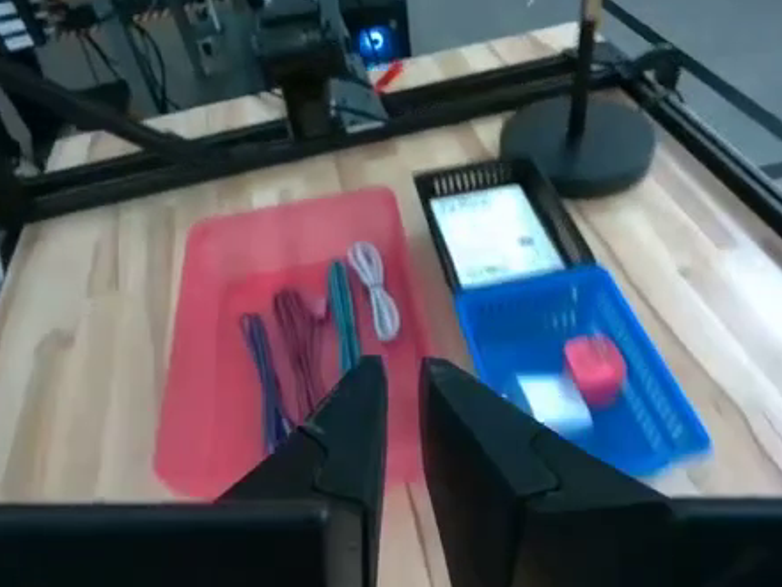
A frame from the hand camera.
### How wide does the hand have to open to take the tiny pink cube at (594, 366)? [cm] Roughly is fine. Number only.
4

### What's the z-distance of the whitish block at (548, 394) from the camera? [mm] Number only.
376

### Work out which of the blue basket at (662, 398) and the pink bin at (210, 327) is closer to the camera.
blue basket

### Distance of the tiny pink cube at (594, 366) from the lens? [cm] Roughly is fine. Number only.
38

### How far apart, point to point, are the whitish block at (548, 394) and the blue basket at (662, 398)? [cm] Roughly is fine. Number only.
7

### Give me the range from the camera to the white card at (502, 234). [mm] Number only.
481

